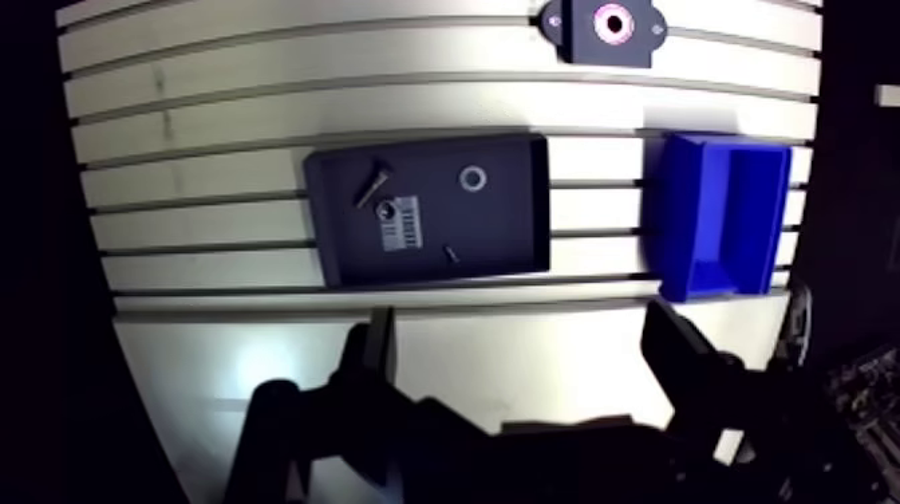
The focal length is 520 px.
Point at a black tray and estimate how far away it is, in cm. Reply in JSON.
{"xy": [516, 235], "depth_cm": 47.8}
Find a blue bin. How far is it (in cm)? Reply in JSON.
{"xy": [668, 215], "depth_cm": 45.8}
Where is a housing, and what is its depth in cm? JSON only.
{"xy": [591, 30], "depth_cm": 38.4}
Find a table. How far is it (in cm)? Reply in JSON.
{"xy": [201, 99], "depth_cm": 43.3}
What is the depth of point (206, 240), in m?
0.482
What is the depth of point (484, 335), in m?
0.521
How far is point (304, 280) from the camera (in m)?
0.501
